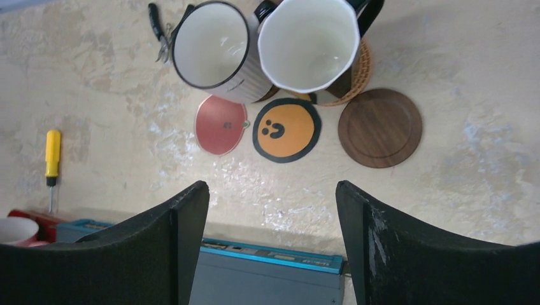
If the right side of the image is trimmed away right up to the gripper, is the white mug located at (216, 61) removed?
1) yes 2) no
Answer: 2) no
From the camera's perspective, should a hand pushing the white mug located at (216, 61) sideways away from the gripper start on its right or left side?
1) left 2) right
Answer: 2) right
